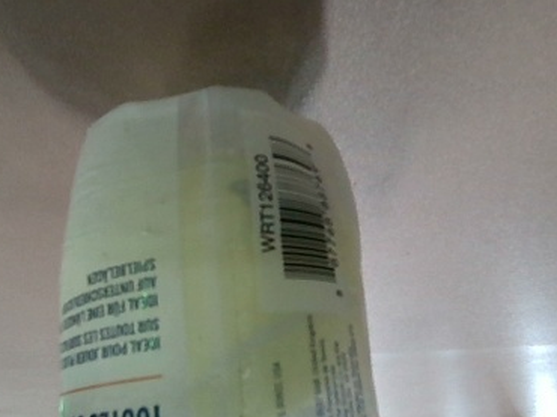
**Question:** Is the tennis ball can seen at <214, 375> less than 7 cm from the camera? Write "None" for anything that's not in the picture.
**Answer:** no

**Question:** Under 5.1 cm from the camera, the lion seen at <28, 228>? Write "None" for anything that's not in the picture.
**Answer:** None

